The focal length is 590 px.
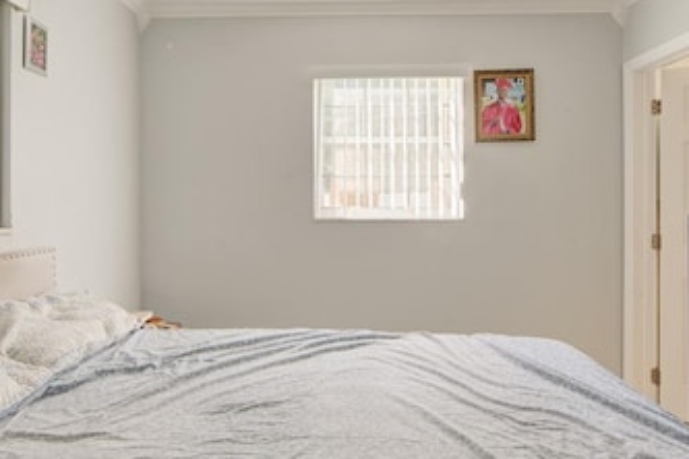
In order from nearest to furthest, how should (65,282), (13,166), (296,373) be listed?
(296,373)
(13,166)
(65,282)

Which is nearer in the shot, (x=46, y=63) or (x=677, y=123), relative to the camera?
(x=46, y=63)

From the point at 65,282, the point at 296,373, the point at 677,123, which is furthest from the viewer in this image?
the point at 677,123

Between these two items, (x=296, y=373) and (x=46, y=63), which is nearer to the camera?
(x=296, y=373)

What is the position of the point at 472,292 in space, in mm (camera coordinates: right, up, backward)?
(795, -388, -3737)

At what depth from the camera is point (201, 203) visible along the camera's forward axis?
3.74 meters

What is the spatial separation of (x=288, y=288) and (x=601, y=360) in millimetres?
1988

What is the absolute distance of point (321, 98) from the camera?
3775mm

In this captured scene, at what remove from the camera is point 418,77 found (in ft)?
12.2

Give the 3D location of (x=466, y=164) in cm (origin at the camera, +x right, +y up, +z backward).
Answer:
(76, 41, -372)

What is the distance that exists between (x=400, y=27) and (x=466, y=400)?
273 cm

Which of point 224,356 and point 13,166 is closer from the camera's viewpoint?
point 224,356

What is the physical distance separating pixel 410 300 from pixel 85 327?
2.21m

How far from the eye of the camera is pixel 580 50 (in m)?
3.68

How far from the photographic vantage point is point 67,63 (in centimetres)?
277

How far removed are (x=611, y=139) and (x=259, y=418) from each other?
10.1 ft

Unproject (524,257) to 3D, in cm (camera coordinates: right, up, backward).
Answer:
(111, -17, -372)

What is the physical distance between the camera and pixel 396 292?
3.75 m

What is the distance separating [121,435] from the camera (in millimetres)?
1313

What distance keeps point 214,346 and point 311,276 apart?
169 cm

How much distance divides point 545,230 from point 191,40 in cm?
253

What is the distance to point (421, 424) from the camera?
4.60ft

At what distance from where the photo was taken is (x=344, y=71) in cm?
372
